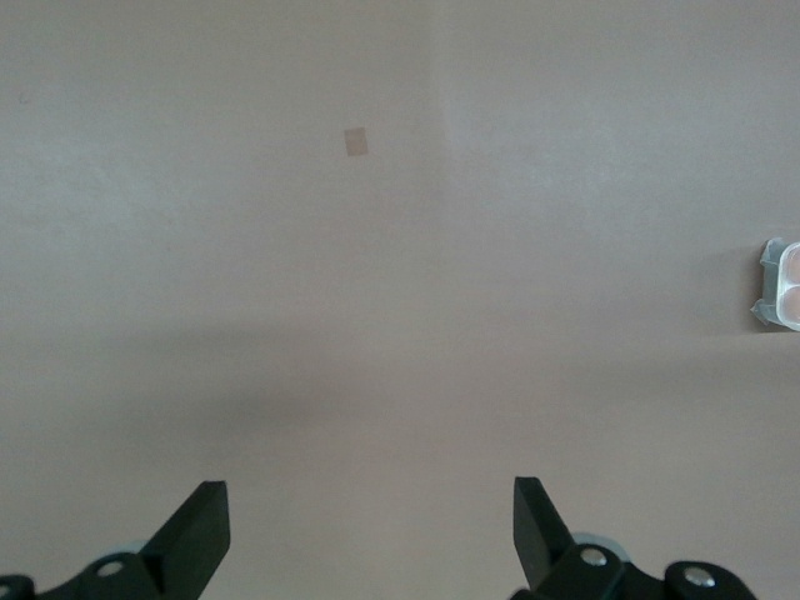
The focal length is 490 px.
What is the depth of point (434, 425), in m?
0.598
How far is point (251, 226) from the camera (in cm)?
56.0
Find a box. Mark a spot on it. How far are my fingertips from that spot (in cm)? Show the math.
Where the fingertips would meet: pixel (373, 488), depth ~ 16.4 cm
Box: pixel (781, 285), depth ~ 55.1 cm
Ahead = object depth - fingertip depth = 55.1 - 16.4 = 38.7 cm
Right of the fingertips ~ 44.5 cm
Down from the fingertips ~ -8.5 cm
Straight-line distance = sqrt(ahead**2 + right**2 + down**2) = sqrt(38.7**2 + 44.5**2 + (-8.5)**2) = 59.6 cm
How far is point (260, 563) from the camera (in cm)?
62.4
